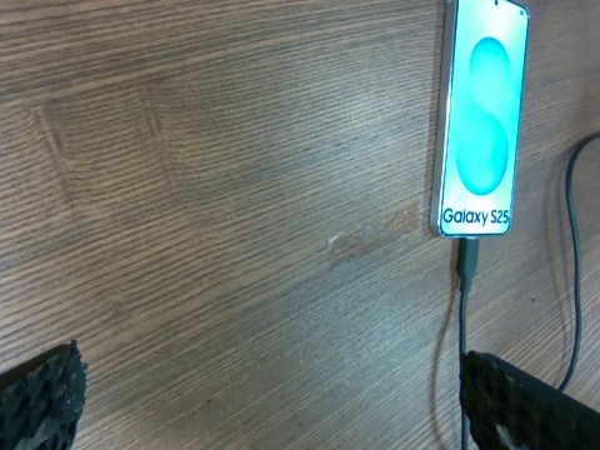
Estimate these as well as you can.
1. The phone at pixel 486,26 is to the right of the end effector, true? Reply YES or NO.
YES
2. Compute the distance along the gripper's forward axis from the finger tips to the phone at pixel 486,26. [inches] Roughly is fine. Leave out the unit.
7
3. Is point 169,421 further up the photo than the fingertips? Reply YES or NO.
NO
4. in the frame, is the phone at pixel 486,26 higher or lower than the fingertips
higher
